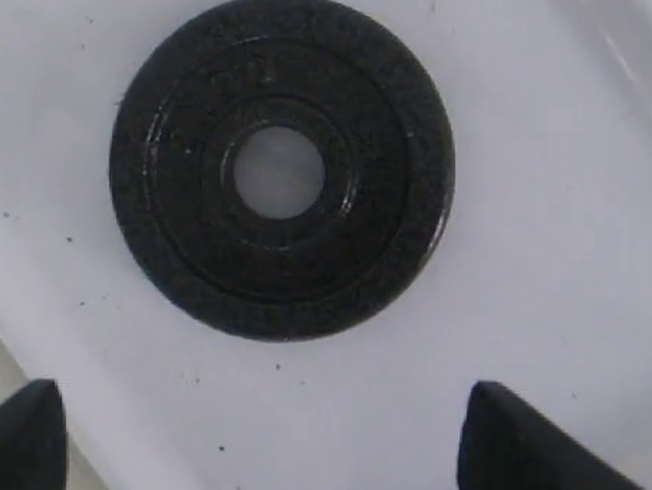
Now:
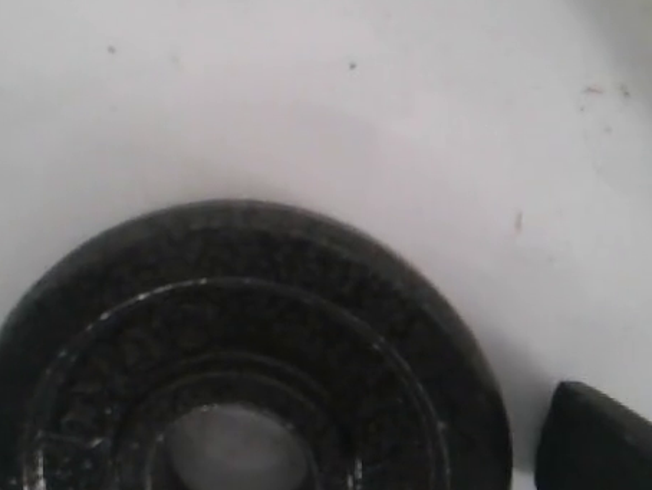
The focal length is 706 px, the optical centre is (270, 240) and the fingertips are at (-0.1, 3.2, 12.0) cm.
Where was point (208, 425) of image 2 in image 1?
[258, 158]
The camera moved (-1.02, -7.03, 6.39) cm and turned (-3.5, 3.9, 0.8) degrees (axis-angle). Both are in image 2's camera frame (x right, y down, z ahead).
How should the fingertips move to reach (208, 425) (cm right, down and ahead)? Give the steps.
Same point in image 1: (258, 158)
Lens distortion: small
Without the rotation = (258, 158) rotated by (3.5, -3.9, -0.8) degrees = (208, 114)
Shift in y = 114 - 425 = -311 px
Pixels from centre = 114 - 240 = -126 px
Depth = (focal length × move down - pixels from centre × move ahead) / shift = (706 × (-7.03) - (-126) × 6.39) / (-311) = (-4963.18 - (-805.14)) / (-311) = -4158.04 / (-311) = 13.4 cm
Right of the camera = (x - centre x) × depth / focal length = (208 - 270) × 13.4 / 706 = -1.2 cm
Down from the camera = (y - centre y) × depth / focal length = (425 - 240) × 13.4 / 706 = 3.5 cm
From the fingertips = (right, down, depth) - fingertips = (-1.2, 3.5, 13.4) - (-0.1, 3.2, 12.0) = (-1.1, 0.3, 1.4) cm
Between the fingers? maybe
